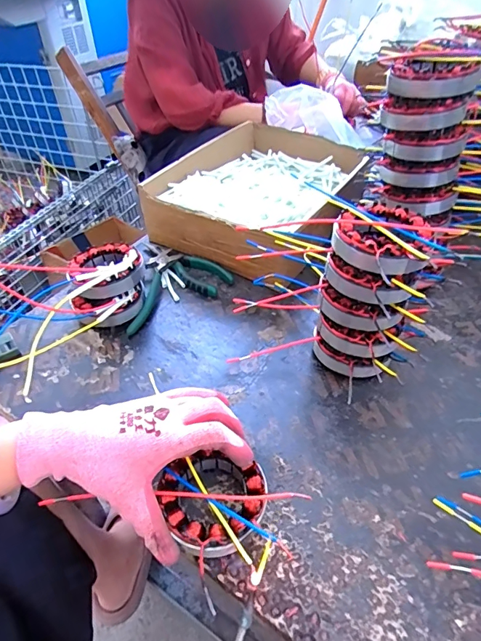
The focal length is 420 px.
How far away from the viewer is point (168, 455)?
12.32 inches

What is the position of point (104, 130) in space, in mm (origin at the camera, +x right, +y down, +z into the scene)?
(-362, -507, 1116)

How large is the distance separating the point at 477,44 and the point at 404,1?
984 millimetres

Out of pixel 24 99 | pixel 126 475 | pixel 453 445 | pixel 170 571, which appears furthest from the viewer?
pixel 24 99

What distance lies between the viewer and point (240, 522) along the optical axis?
31.5 cm

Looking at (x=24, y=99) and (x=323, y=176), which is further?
(x=24, y=99)

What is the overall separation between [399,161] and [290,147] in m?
0.325

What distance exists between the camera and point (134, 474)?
12.08 inches

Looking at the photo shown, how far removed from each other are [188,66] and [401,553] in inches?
35.84

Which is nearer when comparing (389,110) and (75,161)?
(389,110)

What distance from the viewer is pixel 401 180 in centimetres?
49.0

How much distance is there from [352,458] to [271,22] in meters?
1.470

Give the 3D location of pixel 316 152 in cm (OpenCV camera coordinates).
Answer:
(13.4, -29.7, 73.8)

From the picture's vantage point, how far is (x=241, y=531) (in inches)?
12.29

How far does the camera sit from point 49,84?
120.9 cm

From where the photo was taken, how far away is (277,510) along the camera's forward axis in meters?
0.353

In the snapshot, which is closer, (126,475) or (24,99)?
(126,475)

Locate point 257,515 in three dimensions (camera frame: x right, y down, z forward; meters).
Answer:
(0.013, 0.151, 0.324)

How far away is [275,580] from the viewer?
1.029ft

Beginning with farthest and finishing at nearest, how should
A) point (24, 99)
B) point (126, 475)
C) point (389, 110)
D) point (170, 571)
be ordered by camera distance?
point (24, 99)
point (170, 571)
point (389, 110)
point (126, 475)

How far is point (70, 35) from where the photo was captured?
165.8 cm

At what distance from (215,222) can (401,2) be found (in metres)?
1.233

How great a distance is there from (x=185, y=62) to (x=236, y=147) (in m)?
0.274
